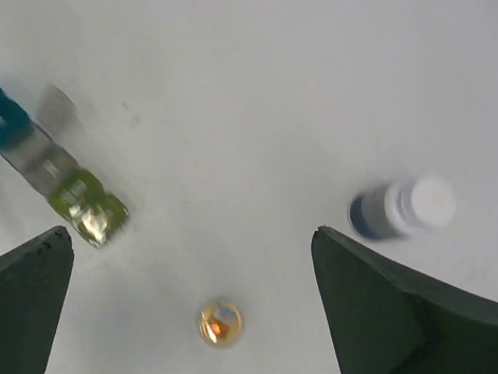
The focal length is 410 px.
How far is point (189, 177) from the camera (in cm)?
37.4
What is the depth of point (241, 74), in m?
0.40
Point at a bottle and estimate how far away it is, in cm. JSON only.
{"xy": [408, 206], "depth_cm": 31.2}
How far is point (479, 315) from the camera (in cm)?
7.2
